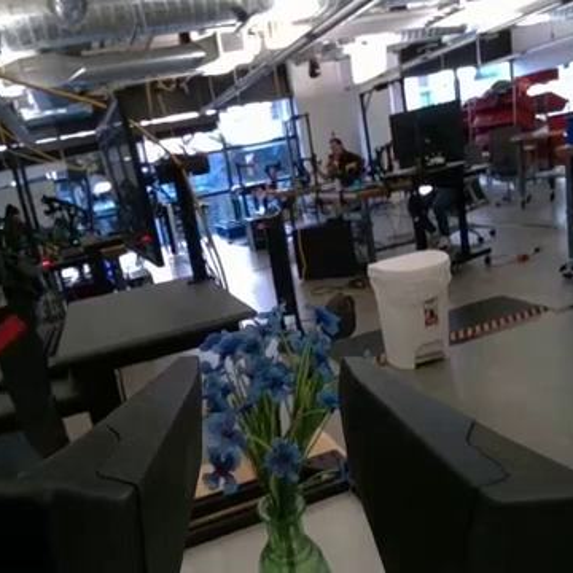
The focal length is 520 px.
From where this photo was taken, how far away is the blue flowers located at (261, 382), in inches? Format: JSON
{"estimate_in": 16.0}
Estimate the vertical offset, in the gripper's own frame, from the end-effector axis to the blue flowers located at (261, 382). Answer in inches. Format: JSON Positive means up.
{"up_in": -6.2}
